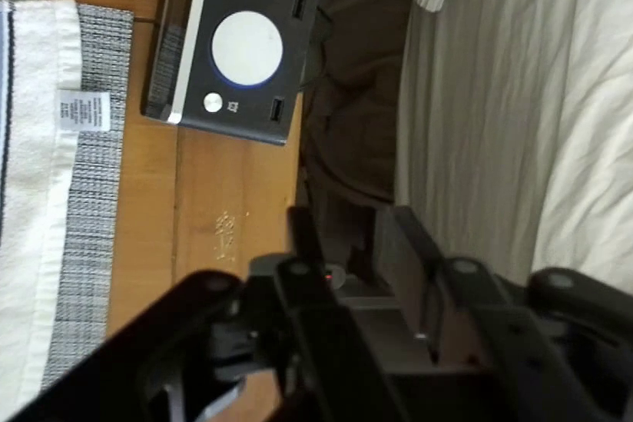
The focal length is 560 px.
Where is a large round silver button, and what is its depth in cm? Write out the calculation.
Location: (248, 48)
Edges: (247, 11), (247, 84)
Size in the image = 84 - 11 = 73 px
Actual size ≈ 3.9 cm
Depth = focal length · actual size / size in the image = 560 · 3.9 / 73 = 29.9 cm
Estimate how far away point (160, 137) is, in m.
0.38
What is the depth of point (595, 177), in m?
0.47
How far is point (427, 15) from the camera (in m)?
0.68
